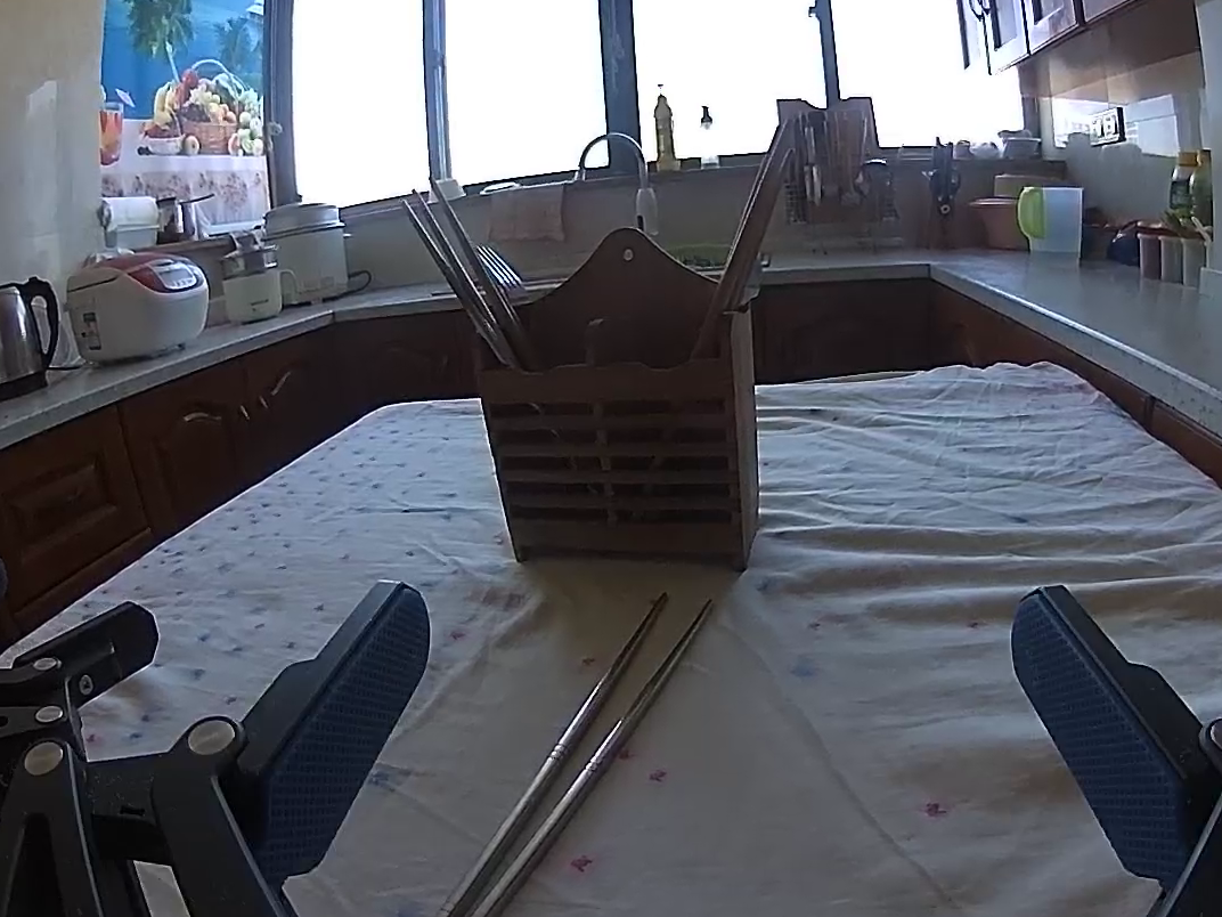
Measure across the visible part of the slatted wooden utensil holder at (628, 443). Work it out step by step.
True span ≈ 18.8 cm
Edges: (610, 235), (621, 556)
Span in pixels = √((621 − 610)² + (556 − 235)²) = 321 px
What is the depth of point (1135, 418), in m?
0.57
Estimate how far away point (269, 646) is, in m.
0.30
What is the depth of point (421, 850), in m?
0.18
